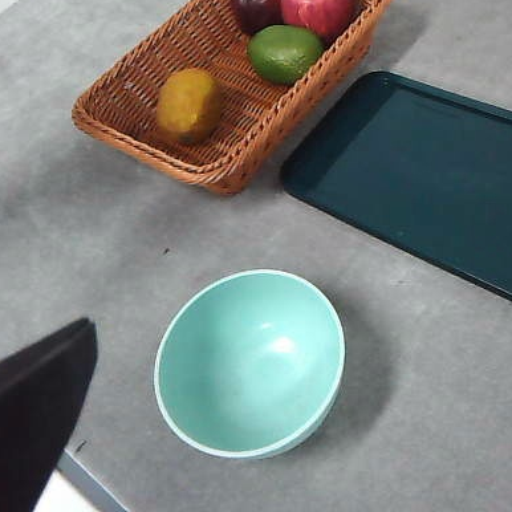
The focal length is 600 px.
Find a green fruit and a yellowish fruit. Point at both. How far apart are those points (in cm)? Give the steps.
Green fruit: pixel (285, 53), depth ≈ 54.1 cm
Yellowish fruit: pixel (189, 104), depth ≈ 52.6 cm
Gap in the image plane ≈ 9.7 cm
Depth gap = 54.1 − 52.6 = 1.5 cm
Straight-line distance = √(gap in the image plane² + depth gap²) = √(9.7² + 1.5²) = 9.8 cm
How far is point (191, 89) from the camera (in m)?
0.533
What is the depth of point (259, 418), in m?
0.396
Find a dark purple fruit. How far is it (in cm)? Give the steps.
Pixel: (259, 1)
Opposite edges: (232, 3), (279, 3)
Apparent size = 279 − 232 = 47 px
Actual size ≈ 4.9 cm
Depth = focal length × actual size / apparent size = 600 × 4.9 / 47 = 62.6 cm
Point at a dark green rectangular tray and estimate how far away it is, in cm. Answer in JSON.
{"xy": [471, 187], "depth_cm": 47.8}
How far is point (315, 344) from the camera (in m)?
0.404
